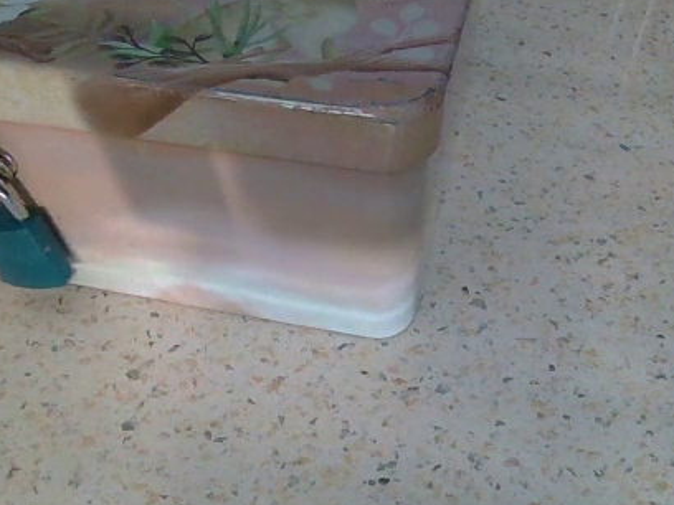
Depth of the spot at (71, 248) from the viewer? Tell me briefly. It's about 20.6cm away.
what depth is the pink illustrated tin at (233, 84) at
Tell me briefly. Approximately 14.8cm.
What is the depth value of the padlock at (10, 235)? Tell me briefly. It's about 19.0cm away.
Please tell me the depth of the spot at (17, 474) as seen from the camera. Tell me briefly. Depth: 17.7cm.
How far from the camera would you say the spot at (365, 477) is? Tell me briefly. Estimated at 17.2cm.
